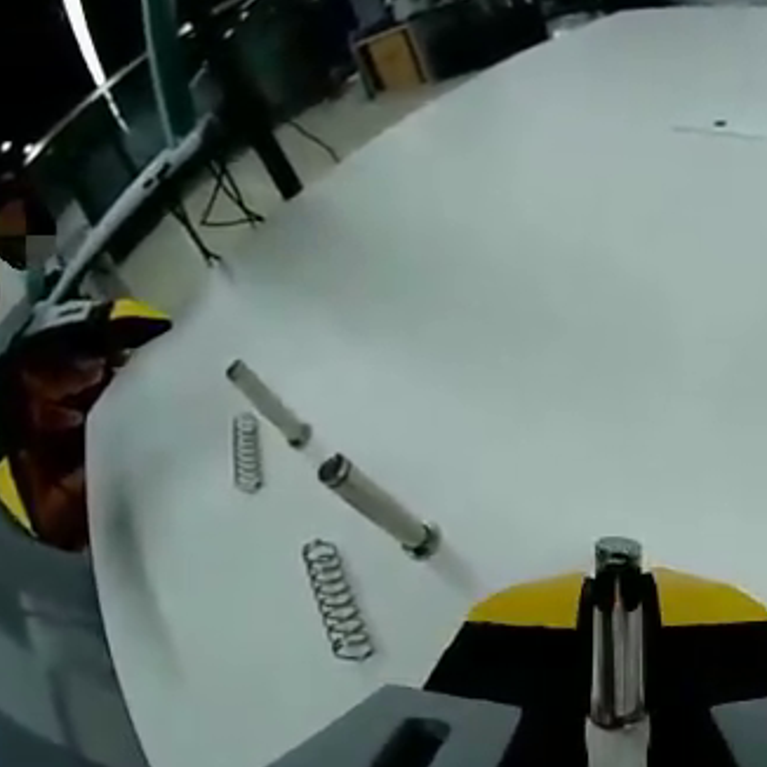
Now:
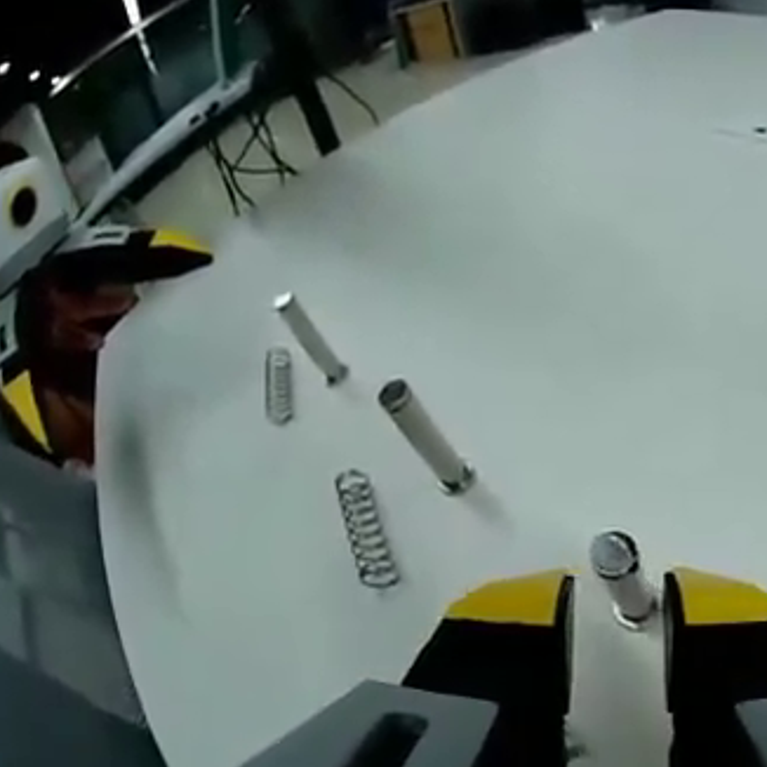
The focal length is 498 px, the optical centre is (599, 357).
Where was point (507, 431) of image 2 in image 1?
[468, 485]
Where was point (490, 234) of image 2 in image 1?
[445, 269]
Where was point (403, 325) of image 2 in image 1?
[362, 377]
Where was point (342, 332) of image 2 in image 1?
[305, 386]
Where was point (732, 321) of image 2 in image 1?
[701, 338]
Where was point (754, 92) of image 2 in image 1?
[712, 85]
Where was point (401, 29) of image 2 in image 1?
[364, 61]
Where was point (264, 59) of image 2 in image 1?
[218, 112]
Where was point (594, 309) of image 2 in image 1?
[552, 341]
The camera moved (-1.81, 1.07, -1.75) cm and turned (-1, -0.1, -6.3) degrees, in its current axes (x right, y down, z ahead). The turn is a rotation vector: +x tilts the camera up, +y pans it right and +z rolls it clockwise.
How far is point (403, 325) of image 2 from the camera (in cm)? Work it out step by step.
Match in image 1: (362, 377)
Lens distortion: too large to triangulate
Depth ≈ 27.6 cm
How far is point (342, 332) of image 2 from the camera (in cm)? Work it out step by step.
Match in image 1: (305, 386)
Lens distortion: too large to triangulate
Depth ≈ 28.2 cm
